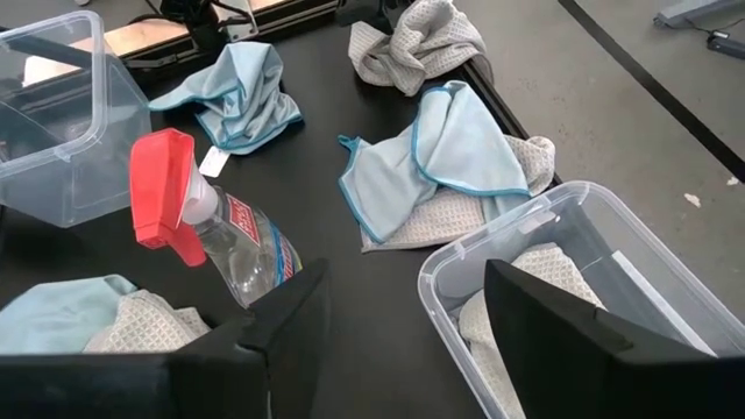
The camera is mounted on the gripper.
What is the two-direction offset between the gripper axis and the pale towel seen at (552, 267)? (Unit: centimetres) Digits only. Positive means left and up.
(-15.8, -11.8)
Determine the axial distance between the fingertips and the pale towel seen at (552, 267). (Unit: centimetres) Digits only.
21.8
